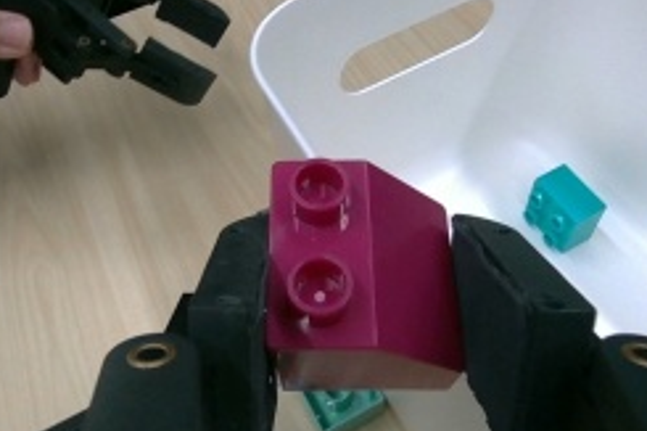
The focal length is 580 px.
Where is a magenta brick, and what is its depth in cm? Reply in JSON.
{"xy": [363, 302], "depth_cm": 8.0}
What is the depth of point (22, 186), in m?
0.368
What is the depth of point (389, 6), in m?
0.236
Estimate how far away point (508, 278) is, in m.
0.079
